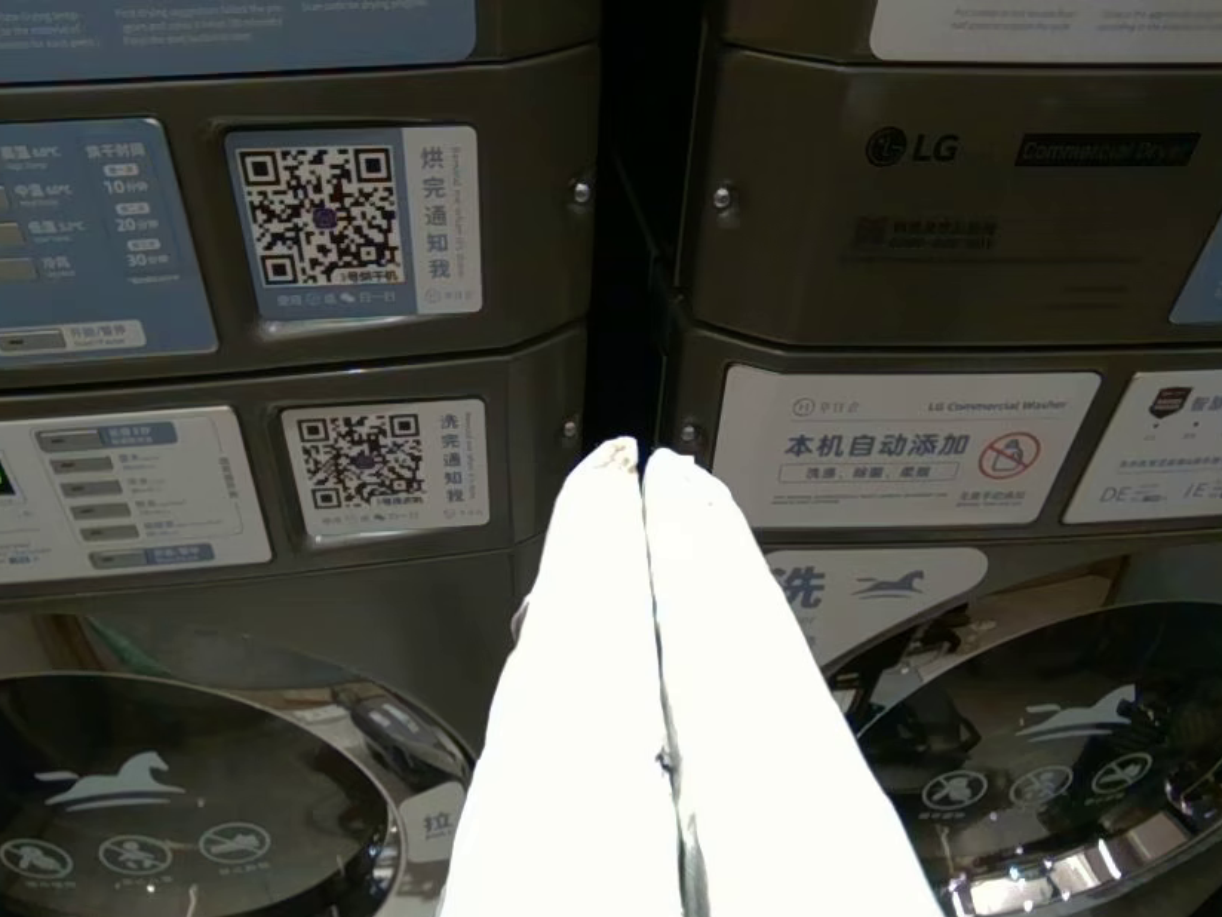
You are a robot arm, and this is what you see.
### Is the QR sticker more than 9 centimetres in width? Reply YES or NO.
NO.

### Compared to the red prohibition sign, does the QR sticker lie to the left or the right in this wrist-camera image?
Left.

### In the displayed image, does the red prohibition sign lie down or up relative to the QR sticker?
Down.

